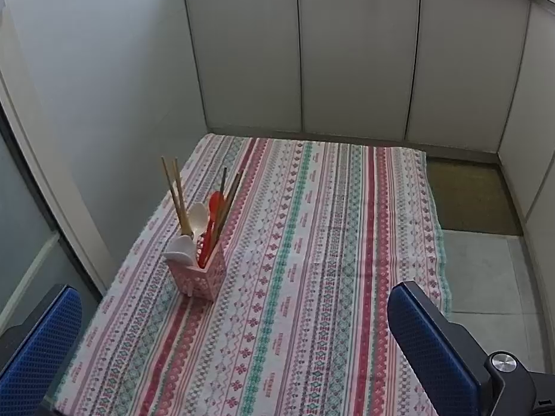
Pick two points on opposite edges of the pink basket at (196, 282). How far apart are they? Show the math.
Physical size ≈ 9.1 cm
Edge pixels: (177, 285), (226, 268)
Apparent size = √((226 − 177)² + (285 − 268)²) = 52 px
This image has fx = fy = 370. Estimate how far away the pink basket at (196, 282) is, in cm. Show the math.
Depth = focal length × physical size ÷ apparent size = 370 × 9.1 ÷ 52 = 64.8 cm
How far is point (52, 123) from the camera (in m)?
0.72
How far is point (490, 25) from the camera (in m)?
0.93
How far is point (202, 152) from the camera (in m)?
0.99
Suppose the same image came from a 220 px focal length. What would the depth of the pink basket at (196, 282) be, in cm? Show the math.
Depth = focal length × physical size ÷ apparent size = 220 × 9.1 ÷ 52 = 38.5 cm
